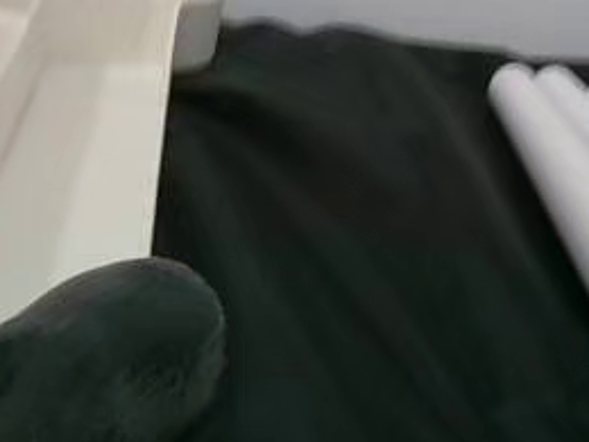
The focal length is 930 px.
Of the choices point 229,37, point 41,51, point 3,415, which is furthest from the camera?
point 229,37

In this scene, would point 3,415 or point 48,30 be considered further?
point 48,30

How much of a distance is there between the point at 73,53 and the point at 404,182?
0.143 metres

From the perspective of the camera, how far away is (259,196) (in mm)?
337

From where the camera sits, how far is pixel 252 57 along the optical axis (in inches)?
17.76

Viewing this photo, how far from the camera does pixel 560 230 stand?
13.26 inches

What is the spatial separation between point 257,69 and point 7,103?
143 mm

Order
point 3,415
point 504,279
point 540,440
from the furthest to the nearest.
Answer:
point 504,279, point 540,440, point 3,415

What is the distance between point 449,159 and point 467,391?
0.148 metres

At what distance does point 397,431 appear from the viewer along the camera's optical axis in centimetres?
23.6

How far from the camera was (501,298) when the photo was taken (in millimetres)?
296

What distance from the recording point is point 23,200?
294mm

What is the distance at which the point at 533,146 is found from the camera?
392 mm

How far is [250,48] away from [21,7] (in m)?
0.119

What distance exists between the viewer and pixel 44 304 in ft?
0.272

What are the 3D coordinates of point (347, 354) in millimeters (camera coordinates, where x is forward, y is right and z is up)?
(262, 16, -38)

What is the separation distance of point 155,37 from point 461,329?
0.621 ft

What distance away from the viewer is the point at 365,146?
1.247 ft

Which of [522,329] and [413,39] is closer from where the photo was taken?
[522,329]

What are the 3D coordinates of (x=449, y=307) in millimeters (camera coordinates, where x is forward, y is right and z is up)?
(289, 49, -27)

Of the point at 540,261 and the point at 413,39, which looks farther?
the point at 413,39

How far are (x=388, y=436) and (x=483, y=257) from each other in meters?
0.103

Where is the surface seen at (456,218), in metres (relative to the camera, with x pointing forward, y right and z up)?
(0.337, 0.060, 0.001)
